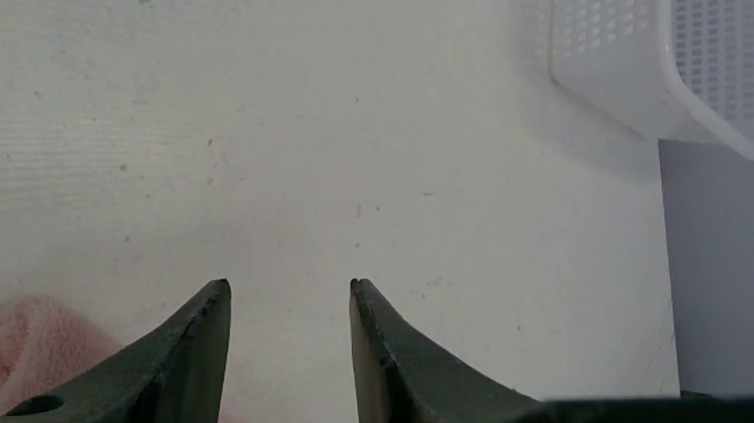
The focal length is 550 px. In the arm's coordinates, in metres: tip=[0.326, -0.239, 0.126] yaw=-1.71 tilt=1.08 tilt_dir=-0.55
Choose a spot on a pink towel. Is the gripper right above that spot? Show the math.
Pink towel: pixel (39, 345)
Spot straight below the gripper: (142, 271)
Error right in the picture: about -0.042 m
Error up in the picture: about -0.026 m
Picture right, in the arm's axes = (cos(yaw), sin(yaw)) = (cos(-1.71), sin(-1.71)) = (-0.139, -0.990)
Picture up, in the arm's axes = (-sin(yaw), cos(yaw)) = (0.990, -0.139)
Move = error right * picture right + error up * picture up = -0.042 * (-0.139, -0.990) + (-0.026) * (0.990, -0.139) = (-0.020, 0.045) m
Target = tip + move = (0.326, -0.239) + (-0.020, 0.045) = (0.306, -0.194) m
Distance to move = sqrt((-0.020)^2 + 0.045^2) = 0.049 m
Lined up (within 0.02 m)? 0.049 >= 0.02, so no
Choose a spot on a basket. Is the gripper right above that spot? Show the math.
Basket: pixel (656, 16)
Spot straight below the gripper: (142, 271)
Error right in the picture: about 0.317 m
Error up in the picture: about 0.171 m
Picture right, in the arm's axes = (cos(yaw), sin(yaw)) = (cos(-1.71), sin(-1.71)) = (-0.139, -0.990)
Picture up, in the arm's axes = (-sin(yaw), cos(yaw)) = (0.990, -0.139)
Move = error right * picture right + error up * picture up = 0.317 * (-0.139, -0.990) + 0.171 * (0.990, -0.139) = (0.125, -0.338) m
Target = tip + move = (0.326, -0.239) + (0.125, -0.338) = (0.451, -0.577) m
Distance to move = sqrt(0.125^2 + (-0.338)^2) = 0.360 m
Lined up (within 0.02 m)? 0.360 >= 0.02, so no
